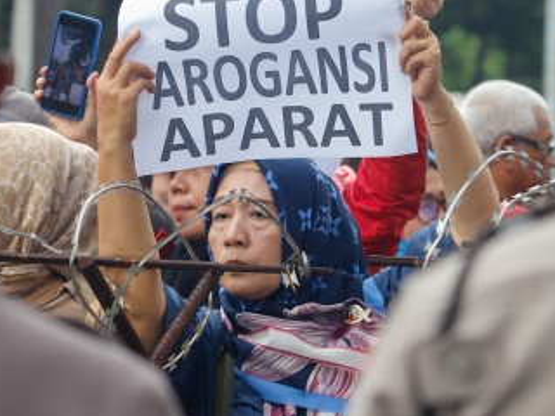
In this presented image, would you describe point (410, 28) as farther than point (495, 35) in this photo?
No

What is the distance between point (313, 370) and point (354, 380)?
0.10 m

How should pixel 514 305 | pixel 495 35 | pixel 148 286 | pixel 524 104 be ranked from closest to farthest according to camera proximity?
pixel 514 305 < pixel 148 286 < pixel 524 104 < pixel 495 35

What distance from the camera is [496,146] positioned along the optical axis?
291 inches

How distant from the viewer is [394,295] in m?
5.28

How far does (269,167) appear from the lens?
512 cm

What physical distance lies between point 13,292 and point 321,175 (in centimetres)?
80

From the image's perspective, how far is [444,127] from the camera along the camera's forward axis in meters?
5.06

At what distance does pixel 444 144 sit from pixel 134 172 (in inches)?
29.9

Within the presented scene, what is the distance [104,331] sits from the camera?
14.5 feet

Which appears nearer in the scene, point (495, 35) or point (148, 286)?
point (148, 286)

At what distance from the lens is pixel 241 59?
5.17 m

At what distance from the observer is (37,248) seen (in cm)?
508

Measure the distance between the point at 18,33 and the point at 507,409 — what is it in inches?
695

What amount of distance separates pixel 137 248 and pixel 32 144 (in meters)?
0.67

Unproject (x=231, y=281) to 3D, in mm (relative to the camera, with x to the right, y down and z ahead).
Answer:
(-104, 167, 4765)

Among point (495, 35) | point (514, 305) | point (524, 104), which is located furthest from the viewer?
point (495, 35)

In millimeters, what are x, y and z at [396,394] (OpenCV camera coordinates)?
(119, 187, 2115)

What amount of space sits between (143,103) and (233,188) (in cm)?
30

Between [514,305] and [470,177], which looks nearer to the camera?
[514,305]

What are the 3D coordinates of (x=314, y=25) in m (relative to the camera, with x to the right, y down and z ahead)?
(0.09, -0.45, 5.13)

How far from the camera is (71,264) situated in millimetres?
4365

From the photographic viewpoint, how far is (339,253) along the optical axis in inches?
196
